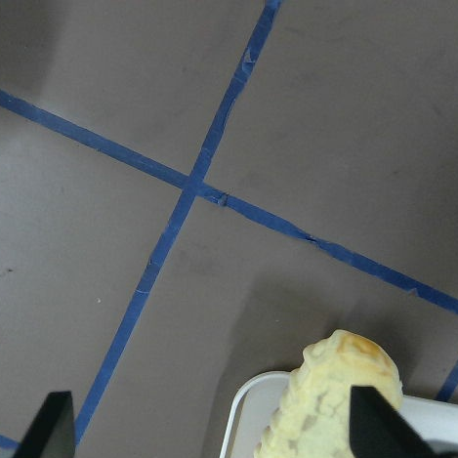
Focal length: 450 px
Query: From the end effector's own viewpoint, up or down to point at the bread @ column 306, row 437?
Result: down
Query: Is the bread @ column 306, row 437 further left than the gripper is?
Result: no
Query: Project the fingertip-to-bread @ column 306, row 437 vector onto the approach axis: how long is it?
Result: 12.0 cm
